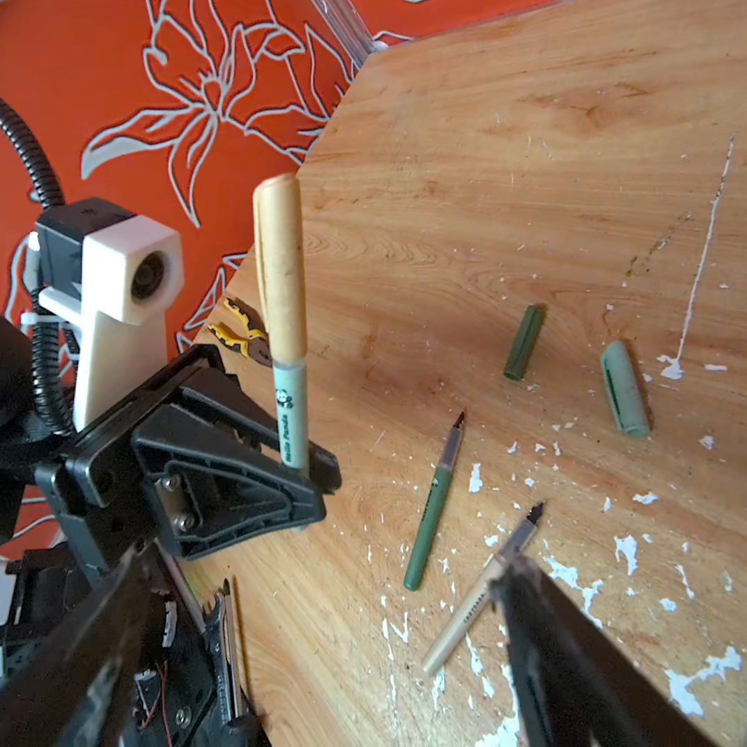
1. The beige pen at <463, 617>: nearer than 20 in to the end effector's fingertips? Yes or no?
yes
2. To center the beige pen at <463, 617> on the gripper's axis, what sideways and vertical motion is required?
right by 3.5 in; down by 8.0 in
